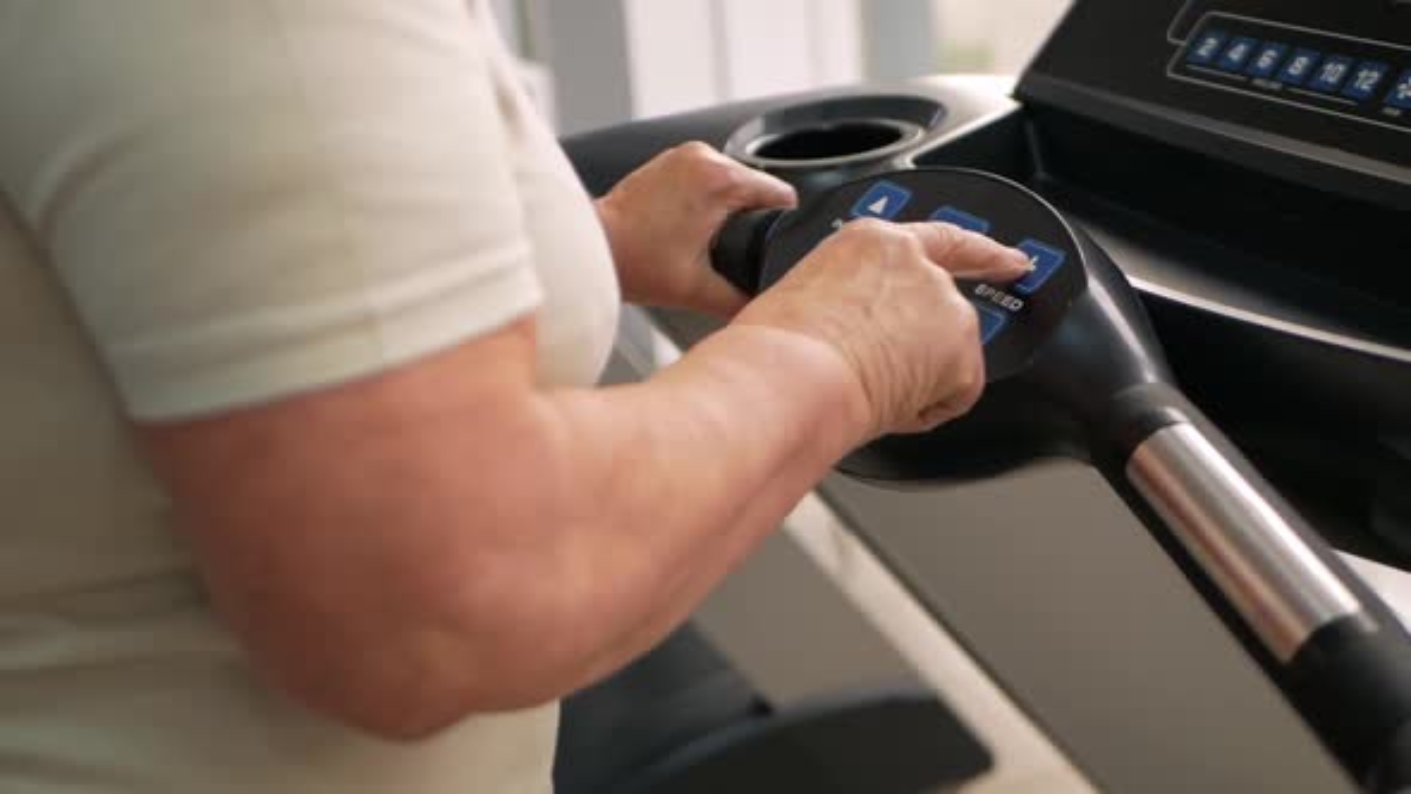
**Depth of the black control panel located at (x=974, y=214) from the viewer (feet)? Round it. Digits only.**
4

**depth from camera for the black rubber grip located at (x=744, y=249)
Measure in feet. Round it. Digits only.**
4

